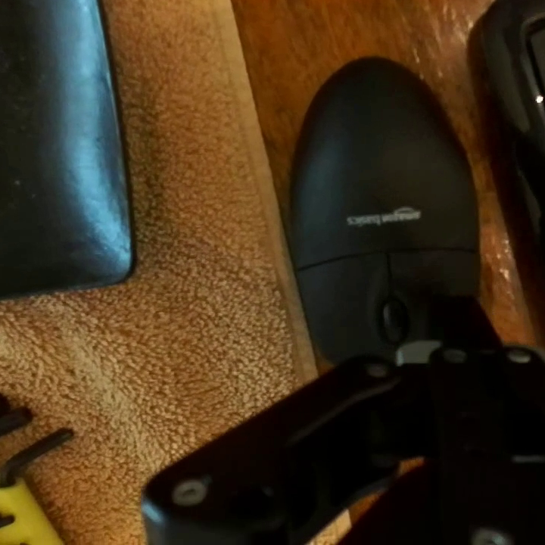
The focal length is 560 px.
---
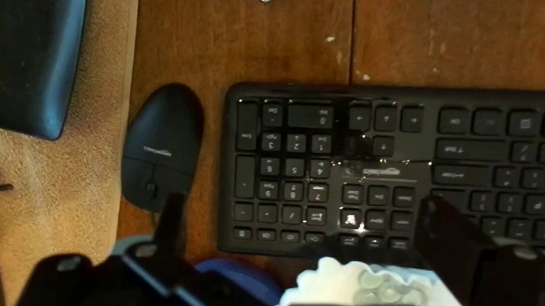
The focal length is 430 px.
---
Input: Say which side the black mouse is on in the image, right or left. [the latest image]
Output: left
